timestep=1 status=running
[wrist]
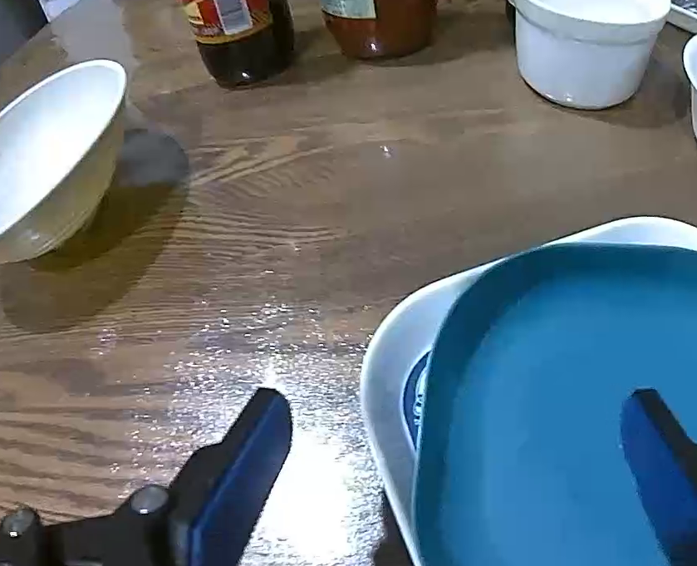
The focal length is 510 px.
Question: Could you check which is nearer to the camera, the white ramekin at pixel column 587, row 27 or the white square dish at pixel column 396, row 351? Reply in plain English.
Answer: When the white ramekin at pixel column 587, row 27 and the white square dish at pixel column 396, row 351 are compared by distance to the camera, the closer is the white square dish.

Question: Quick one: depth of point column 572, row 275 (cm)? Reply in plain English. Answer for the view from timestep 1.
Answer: Seen from the camera, point column 572, row 275 lies at a depth of 16.1cm.

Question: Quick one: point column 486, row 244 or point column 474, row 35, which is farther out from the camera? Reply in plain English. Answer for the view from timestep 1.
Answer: Between point column 474, row 35 and point column 486, row 244, the greater distance from the camera belongs to point column 474, row 35.

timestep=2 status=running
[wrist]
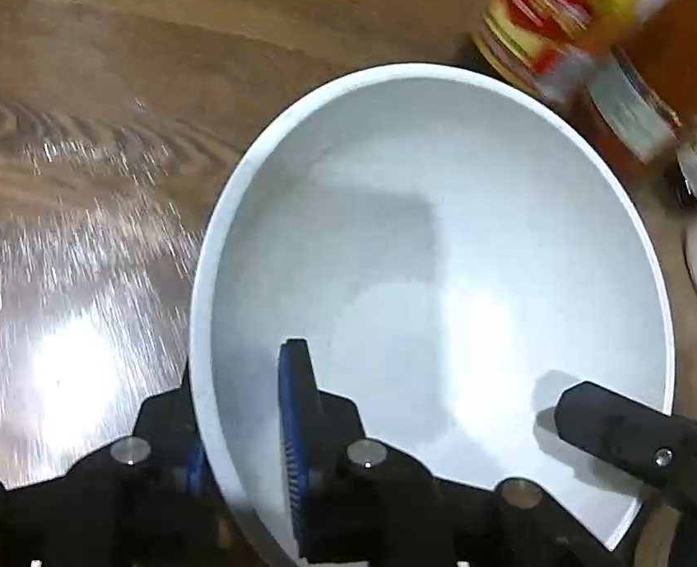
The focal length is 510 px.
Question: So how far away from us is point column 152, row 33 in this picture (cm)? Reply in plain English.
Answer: From where the picture was taken, point column 152, row 33 is about 21.5cm away.

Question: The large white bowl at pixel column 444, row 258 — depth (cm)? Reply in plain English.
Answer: The depth of the large white bowl at pixel column 444, row 258 is 17.0cm.

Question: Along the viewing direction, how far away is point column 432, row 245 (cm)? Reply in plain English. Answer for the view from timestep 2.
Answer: In camera coordinates, point column 432, row 245 has a depth of 16.8cm.

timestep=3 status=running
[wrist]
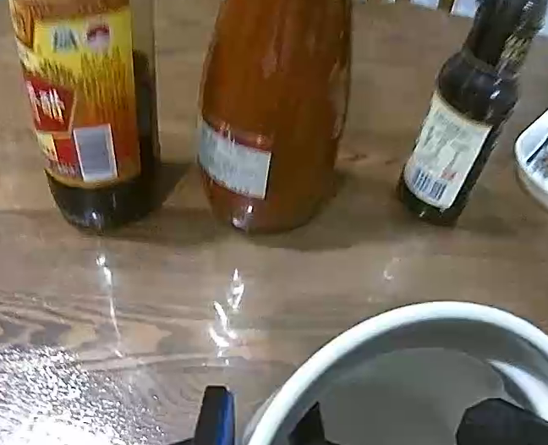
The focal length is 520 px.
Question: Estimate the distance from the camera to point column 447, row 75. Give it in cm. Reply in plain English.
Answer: Point column 447, row 75 lies at roughly 25.2cm from the camera.

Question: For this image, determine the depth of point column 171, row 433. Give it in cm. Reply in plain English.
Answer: Along the camera's viewing axis, point column 171, row 433 is 20.5cm out.

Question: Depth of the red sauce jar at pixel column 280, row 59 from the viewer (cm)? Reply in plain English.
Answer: From where the picture was taken, the red sauce jar at pixel column 280, row 59 is about 20.9cm away.

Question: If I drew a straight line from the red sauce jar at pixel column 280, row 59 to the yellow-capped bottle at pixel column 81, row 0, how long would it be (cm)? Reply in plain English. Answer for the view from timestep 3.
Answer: The straight-line distance between the red sauce jar at pixel column 280, row 59 and the yellow-capped bottle at pixel column 81, row 0 is 8.4cm.

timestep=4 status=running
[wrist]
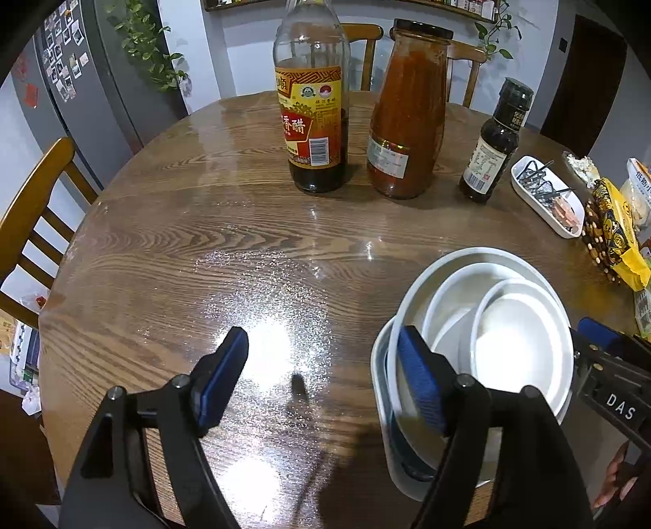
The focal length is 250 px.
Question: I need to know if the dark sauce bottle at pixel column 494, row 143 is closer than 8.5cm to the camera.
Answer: No

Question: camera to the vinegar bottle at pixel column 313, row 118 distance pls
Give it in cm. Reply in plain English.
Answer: The camera's distance to the vinegar bottle at pixel column 313, row 118 comes out to 18.3cm.

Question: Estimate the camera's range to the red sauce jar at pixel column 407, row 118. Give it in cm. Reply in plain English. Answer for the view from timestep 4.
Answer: From the look of it, the red sauce jar at pixel column 407, row 118 is 17.7cm from the camera.

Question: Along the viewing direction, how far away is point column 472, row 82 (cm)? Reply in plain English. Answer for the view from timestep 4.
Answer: Measured from the camera, point column 472, row 82 is 74.0cm away.

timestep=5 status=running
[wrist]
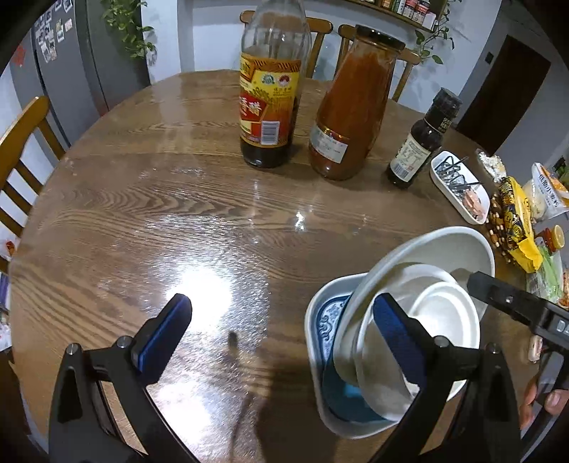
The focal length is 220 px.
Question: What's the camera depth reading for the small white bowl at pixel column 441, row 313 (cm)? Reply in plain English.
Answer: The camera sees the small white bowl at pixel column 441, row 313 at a depth of 11.6cm.

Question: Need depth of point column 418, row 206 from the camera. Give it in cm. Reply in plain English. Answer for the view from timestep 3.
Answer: The distance between the lens and point column 418, row 206 is 30.3cm.

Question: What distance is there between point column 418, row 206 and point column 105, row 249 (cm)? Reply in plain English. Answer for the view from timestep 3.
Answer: The direct distance between point column 418, row 206 and point column 105, row 249 works out to 18.2cm.

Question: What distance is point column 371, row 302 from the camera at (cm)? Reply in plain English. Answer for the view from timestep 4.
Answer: Measured from the camera, point column 371, row 302 is 20.1cm away.

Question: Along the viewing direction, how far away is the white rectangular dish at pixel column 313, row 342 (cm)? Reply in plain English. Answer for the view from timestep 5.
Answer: The depth of the white rectangular dish at pixel column 313, row 342 is 16.3cm.

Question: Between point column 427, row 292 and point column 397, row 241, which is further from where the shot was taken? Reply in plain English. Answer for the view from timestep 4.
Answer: Out of point column 397, row 241 and point column 427, row 292, the one further from the camera is point column 397, row 241.

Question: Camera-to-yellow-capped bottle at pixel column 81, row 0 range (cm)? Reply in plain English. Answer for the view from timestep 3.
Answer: The yellow-capped bottle at pixel column 81, row 0 sits 17.8cm from the camera.

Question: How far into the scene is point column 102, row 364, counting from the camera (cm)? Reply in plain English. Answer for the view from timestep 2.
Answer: Point column 102, row 364 sits 15.0cm from the camera.

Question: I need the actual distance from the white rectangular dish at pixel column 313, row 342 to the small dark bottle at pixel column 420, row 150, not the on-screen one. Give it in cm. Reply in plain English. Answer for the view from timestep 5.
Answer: Measured in 3D, the distance from the white rectangular dish at pixel column 313, row 342 to the small dark bottle at pixel column 420, row 150 is 24.7cm.

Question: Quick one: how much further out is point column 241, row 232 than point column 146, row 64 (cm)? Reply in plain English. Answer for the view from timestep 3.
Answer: Seen from the camera, point column 241, row 232 lies further off than point column 146, row 64 by about 6.4cm.

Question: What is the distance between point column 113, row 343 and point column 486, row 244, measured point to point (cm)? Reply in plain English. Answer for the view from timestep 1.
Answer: The distance separating point column 113, row 343 and point column 486, row 244 is roughly 17.4cm.

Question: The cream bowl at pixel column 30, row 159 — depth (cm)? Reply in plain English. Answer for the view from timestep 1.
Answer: The estimated depth of the cream bowl at pixel column 30, row 159 from the camera is 27.4cm.

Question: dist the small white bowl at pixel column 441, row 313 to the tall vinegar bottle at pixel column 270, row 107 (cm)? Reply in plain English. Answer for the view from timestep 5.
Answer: Measured in 3D, the distance from the small white bowl at pixel column 441, row 313 to the tall vinegar bottle at pixel column 270, row 107 is 22.3cm.

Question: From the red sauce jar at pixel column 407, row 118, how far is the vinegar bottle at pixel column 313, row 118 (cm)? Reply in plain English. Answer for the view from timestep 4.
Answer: The Euclidean distance from the red sauce jar at pixel column 407, row 118 to the vinegar bottle at pixel column 313, row 118 measures 7.9cm.

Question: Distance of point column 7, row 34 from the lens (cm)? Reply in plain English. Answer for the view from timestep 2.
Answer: Point column 7, row 34 is at a depth of 18.4cm.

